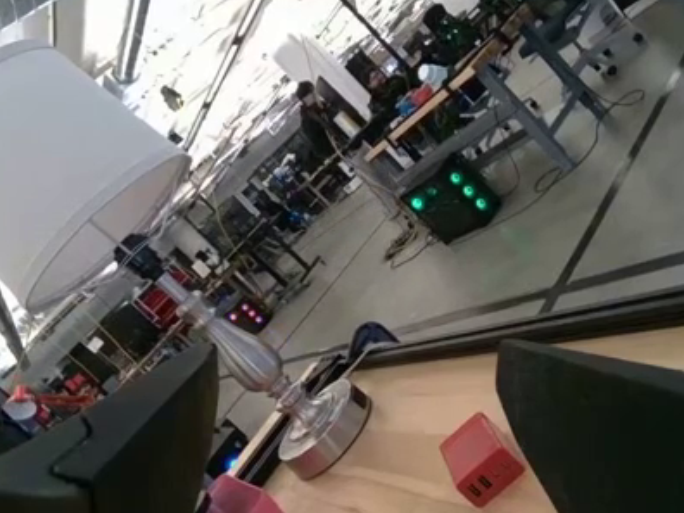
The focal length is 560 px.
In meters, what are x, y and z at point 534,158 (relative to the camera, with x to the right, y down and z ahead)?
(1.277, -0.654, 3.817)

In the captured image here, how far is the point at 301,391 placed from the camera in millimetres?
676

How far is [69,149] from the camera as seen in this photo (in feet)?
1.77

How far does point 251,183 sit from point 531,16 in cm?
273.9

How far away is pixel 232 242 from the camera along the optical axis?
198.04 inches

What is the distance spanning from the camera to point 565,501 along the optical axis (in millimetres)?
87

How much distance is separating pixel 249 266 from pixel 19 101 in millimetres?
4547

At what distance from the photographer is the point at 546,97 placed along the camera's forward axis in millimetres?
4005

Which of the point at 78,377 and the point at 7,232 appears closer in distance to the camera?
the point at 7,232

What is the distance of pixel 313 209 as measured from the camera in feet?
17.29

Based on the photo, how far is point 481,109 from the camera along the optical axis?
3.50m

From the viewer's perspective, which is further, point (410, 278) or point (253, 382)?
point (410, 278)

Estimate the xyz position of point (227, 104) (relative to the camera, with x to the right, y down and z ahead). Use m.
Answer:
(-0.991, -1.303, 4.808)

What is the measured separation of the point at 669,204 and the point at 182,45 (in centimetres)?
377.0

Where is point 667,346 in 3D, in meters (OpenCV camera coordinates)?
(0.218, 0.060, 0.383)

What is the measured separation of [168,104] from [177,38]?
521 millimetres

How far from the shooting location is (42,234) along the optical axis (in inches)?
20.65

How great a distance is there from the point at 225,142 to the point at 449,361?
14.790 feet

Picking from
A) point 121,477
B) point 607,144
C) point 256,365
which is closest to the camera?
point 121,477

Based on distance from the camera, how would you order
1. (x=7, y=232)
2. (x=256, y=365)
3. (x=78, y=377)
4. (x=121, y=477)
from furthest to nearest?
(x=78, y=377), (x=256, y=365), (x=7, y=232), (x=121, y=477)

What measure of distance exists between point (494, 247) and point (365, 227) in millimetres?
2215

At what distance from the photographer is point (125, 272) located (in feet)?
2.21

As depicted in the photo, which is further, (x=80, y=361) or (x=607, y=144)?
(x=80, y=361)
